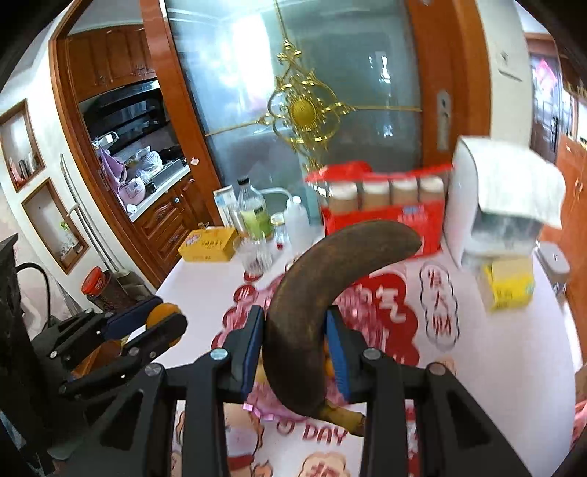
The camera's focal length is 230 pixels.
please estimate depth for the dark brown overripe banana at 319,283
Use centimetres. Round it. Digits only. 11
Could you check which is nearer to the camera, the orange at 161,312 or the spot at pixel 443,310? orange at 161,312
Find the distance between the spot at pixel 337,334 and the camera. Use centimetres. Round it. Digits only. 9
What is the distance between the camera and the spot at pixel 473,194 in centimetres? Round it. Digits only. 31
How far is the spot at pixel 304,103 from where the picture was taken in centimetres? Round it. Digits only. 46
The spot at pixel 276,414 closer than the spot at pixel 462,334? yes
